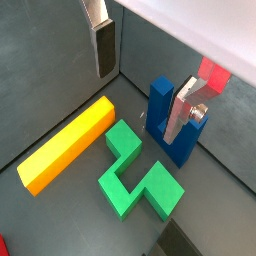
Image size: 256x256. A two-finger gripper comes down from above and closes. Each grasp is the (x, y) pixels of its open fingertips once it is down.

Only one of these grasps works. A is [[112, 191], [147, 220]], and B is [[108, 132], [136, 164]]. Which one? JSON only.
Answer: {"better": "B", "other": "finger_hits_object"}

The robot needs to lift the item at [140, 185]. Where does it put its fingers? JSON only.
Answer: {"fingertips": [[104, 209], [126, 184]]}

